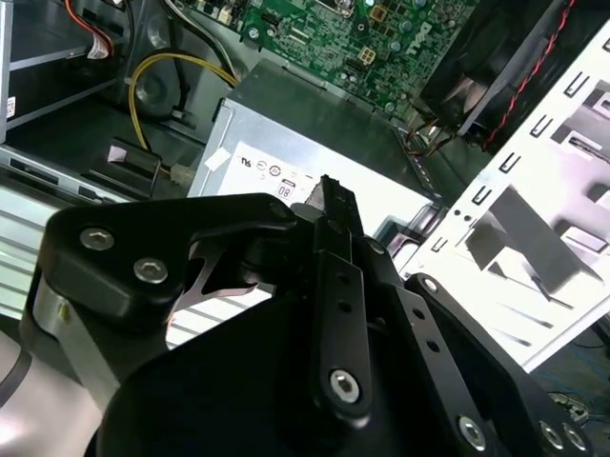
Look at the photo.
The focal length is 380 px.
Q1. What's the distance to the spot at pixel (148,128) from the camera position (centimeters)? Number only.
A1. 34.6

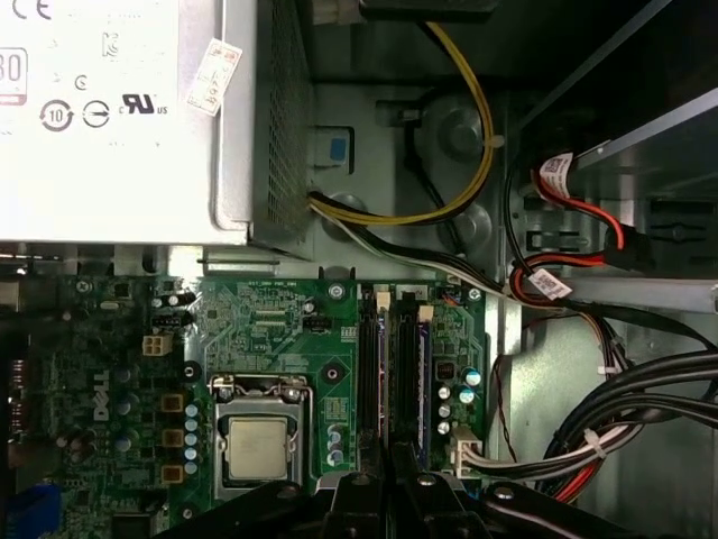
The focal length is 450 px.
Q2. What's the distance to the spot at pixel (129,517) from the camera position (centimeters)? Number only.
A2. 23.0

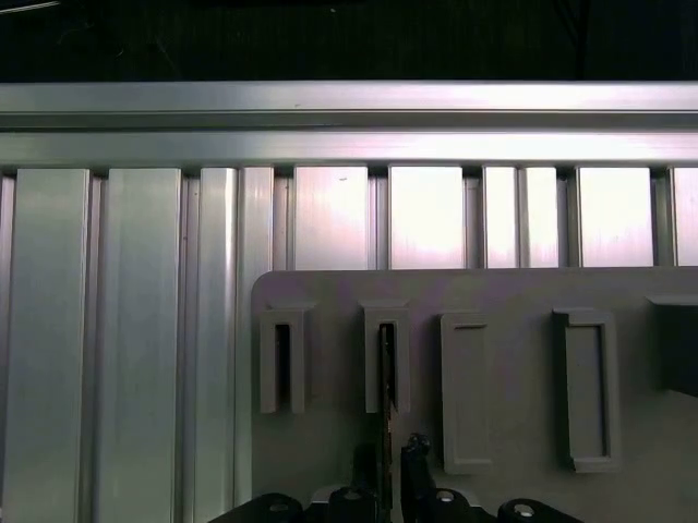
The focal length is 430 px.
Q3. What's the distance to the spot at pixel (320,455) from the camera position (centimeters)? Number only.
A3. 16.9

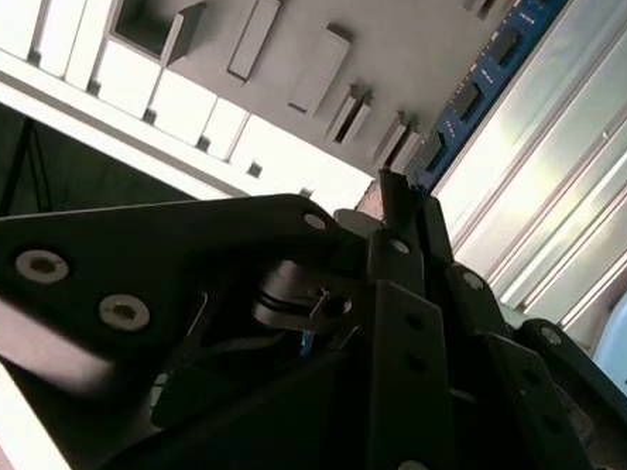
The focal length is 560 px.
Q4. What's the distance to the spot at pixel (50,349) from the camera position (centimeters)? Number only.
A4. 6.9

